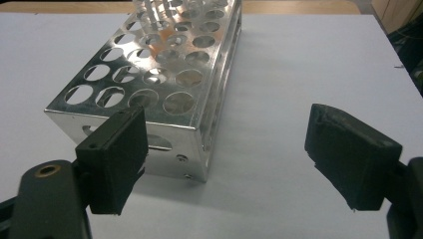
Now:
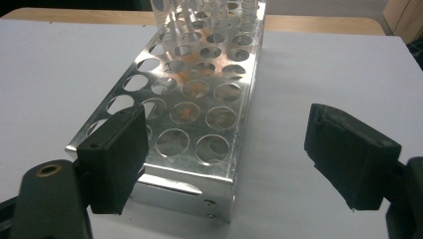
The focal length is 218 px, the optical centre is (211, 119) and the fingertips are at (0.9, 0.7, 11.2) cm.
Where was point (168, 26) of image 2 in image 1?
[145, 5]
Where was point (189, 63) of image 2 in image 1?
[163, 35]
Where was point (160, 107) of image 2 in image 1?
[133, 72]
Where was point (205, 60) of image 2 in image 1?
[178, 32]
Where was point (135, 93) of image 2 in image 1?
[110, 62]
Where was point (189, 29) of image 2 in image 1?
[165, 7]
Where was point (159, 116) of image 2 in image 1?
[131, 79]
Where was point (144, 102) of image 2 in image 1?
[119, 69]
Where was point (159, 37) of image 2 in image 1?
[136, 15]
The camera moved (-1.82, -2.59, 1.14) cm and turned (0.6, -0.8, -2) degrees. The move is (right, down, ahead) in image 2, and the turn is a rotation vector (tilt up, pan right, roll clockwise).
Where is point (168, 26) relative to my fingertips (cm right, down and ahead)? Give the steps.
Same point in image 1: (145, 5)
Lens distortion: small
Corrected for the turn = (145, 5) rotated by (-0.6, 0.8, 2) degrees = (153, 6)
Shift in y = 6 - 26 = -20 px
Pixels from centre = 6 - 119 = -113 px
Depth = (focal length × move down - pixels from centre × move ahead) / shift = (218 × (-2.59) - (-113) × 1.14) / (-20) = (-564.62 - (-128.82)) / (-20) = -435.8 / (-20) = 21.8 cm
Right of the camera = (x - centre x) × depth / focal length = (168 - 211) × 21.8 / 218 = -4.3 cm
Down from the camera = (y - centre y) × depth / focal length = (26 - 119) × 21.8 / 218 = -9.3 cm
From the fingertips = (right, down, depth) - fingertips = (-4.3, -9.3, 21.8) - (0.9, 0.7, 11.2) = (-5.2, -10.0, 10.6) cm
Between the fingers? no
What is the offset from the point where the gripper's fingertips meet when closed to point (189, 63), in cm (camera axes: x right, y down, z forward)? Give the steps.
Same point in image 1: (163, 35)
Lens distortion: small
Corrected for the turn = (163, 35) rotated by (-0.6, 0.8, 2) degrees = (169, 36)
Shift in y = 36 - 63 = -27 px
Pixels from centre = 36 - 119 = -83 px
Depth = (focal length × move down - pixels from centre × move ahead) / shift = (218 × (-2.59) - (-83) × 1.14) / (-27) = (-564.62 - (-94.62)) / (-27) = -470 / (-27) = 17.4 cm
Right of the camera = (x - centre x) × depth / focal length = (189 - 211) × 17.4 / 218 = -1.8 cm
Down from the camera = (y - centre y) × depth / focal length = (63 - 119) × 17.4 / 218 = -4.5 cm
From the fingertips = (right, down, depth) - fingertips = (-1.8, -4.5, 17.4) - (0.9, 0.7, 11.2) = (-2.7, -5.2, 6.2) cm
Between the fingers? no
